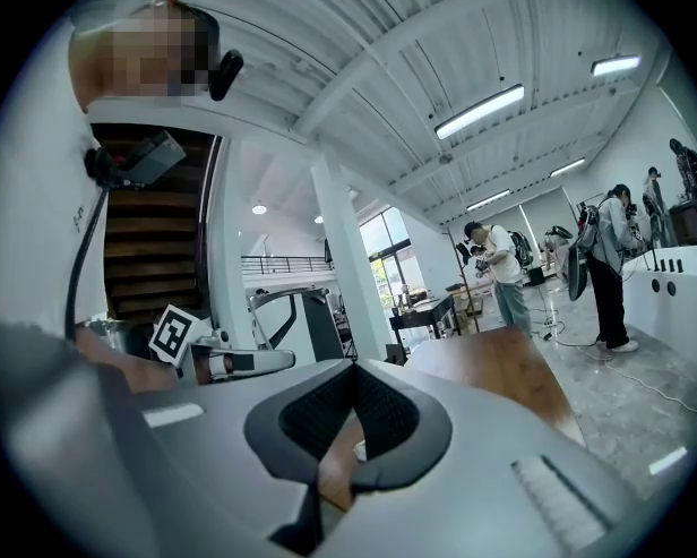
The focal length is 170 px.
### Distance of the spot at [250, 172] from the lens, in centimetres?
371.6 centimetres

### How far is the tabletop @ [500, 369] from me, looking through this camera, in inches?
16.5 inches

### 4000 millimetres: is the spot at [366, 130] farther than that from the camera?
no

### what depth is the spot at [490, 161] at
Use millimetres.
2144 millimetres

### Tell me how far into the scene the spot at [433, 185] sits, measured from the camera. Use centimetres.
284.0 centimetres

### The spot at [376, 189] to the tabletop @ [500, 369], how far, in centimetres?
248.4 centimetres

